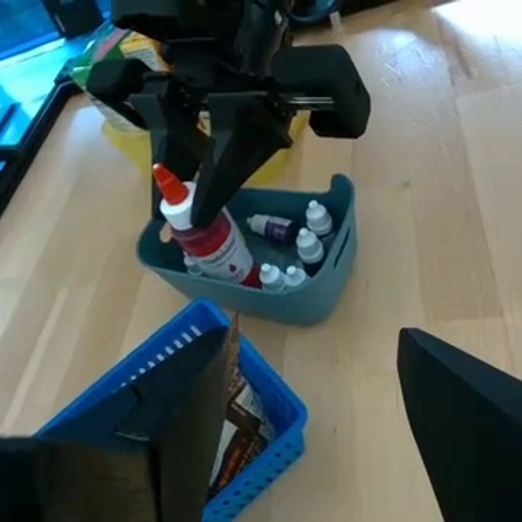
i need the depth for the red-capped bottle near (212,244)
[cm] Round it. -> I'd estimate 30 cm.
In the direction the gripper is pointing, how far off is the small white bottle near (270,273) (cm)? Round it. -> Estimated 20 cm.
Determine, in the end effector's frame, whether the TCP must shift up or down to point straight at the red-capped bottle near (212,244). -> In the end effector's frame, the vertical direction toward the red-capped bottle near (212,244) is down.
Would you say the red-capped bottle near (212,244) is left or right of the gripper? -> Hmm, left.
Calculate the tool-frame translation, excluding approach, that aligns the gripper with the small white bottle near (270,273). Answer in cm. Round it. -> You'd move 1 cm to the left and 6 cm down.
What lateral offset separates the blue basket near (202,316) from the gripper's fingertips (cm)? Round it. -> Around 5 cm to the left.
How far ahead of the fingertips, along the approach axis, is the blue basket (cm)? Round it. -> Roughly 18 cm.
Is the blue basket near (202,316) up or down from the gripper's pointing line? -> To aim directly at the blue basket near (202,316), the end effector must shift, in its own frame, down.
